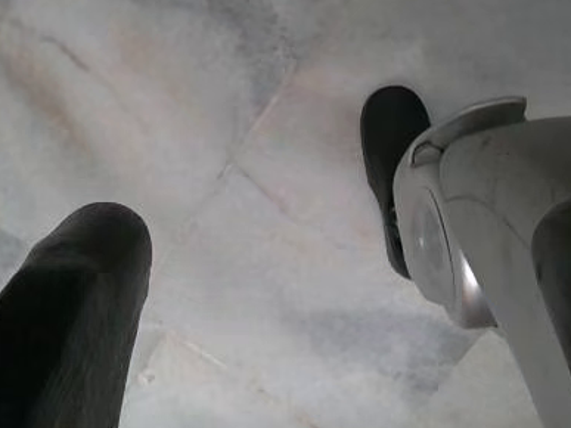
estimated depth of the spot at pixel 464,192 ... 207mm
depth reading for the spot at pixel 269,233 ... 613mm
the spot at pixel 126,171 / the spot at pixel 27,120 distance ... 113mm
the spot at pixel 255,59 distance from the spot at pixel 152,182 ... 161mm
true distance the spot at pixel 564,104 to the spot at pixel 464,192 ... 420mm
